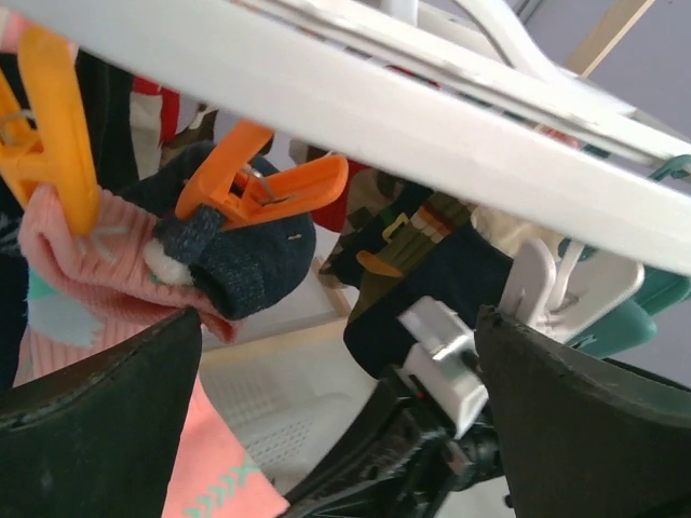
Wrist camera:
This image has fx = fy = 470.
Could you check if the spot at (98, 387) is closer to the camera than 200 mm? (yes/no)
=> yes
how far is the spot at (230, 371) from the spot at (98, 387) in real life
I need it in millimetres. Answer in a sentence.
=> The distance separating the spot at (98, 387) and the spot at (230, 371) is roughly 543 mm.
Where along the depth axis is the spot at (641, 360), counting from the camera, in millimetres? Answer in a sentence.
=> As far as I can tell, the spot at (641, 360) is 745 mm from the camera.
